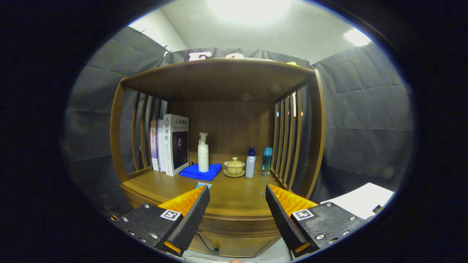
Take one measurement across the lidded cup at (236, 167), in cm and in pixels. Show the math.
Real size ≈ 6.7 cm
Edges: (225, 167), (243, 167)
Apparent size = 243 - 225 = 18 px
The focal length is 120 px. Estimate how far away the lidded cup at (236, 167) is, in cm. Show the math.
Depth = focal length × real size / apparent size = 120 × 6.7 / 18 = 44.7 cm
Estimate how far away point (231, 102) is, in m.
0.535
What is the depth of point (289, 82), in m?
0.271
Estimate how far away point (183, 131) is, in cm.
47.9
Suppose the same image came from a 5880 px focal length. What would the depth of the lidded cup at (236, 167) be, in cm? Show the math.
Depth = focal length × real size / apparent size = 5880 × 6.7 / 18 = 2188.7 cm
